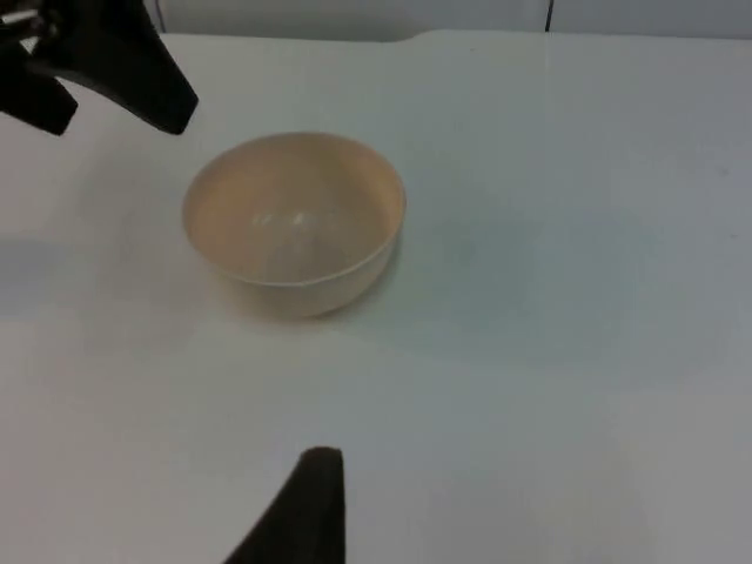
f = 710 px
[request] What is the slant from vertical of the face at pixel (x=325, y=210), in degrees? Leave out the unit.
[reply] 18
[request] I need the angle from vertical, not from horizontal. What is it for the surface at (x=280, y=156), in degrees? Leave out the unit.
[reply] 12
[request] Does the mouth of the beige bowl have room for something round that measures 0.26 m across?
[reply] No.
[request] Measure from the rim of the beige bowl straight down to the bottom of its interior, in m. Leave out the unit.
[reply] 0.07
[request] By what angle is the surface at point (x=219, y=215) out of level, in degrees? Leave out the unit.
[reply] 73
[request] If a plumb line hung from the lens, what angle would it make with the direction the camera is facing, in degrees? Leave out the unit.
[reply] 42
